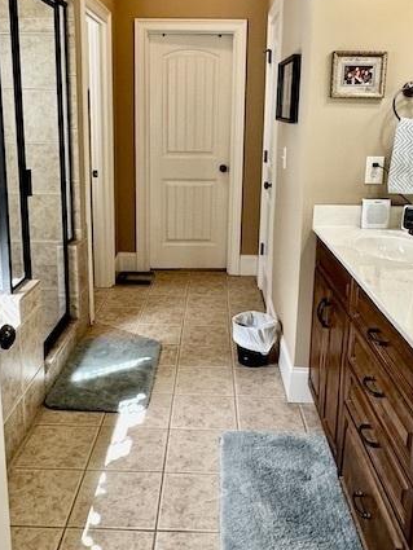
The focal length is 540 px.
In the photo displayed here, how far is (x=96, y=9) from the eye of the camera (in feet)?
11.1

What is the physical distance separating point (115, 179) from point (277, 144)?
1573mm

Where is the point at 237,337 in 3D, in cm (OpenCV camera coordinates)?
(17, 34, 306)

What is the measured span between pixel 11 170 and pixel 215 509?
5.68ft

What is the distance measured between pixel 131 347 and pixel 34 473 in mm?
1159

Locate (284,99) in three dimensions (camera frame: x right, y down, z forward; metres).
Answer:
(0.44, -1.00, 2.97)

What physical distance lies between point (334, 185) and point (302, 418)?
3.61 ft

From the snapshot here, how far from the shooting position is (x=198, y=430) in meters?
2.49

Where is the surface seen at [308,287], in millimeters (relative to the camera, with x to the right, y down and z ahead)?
(484, 55, 2575)

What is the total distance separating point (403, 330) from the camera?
53.9 inches

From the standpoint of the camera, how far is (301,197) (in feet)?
8.12

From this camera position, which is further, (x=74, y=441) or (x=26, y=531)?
(x=74, y=441)

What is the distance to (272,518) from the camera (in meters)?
1.95

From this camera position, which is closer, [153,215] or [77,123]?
[77,123]

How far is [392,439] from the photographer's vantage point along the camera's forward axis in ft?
4.86

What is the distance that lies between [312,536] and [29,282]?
158 cm

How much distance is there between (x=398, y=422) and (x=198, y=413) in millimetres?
1331

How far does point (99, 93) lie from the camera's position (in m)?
3.86

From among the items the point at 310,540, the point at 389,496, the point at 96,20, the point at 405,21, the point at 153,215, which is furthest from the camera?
the point at 153,215

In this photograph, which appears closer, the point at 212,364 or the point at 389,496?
the point at 389,496

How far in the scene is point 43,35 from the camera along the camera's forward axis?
107 inches

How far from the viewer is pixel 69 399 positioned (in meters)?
2.70

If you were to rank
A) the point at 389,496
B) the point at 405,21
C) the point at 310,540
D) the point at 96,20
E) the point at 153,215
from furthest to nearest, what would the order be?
the point at 153,215 → the point at 96,20 → the point at 405,21 → the point at 310,540 → the point at 389,496
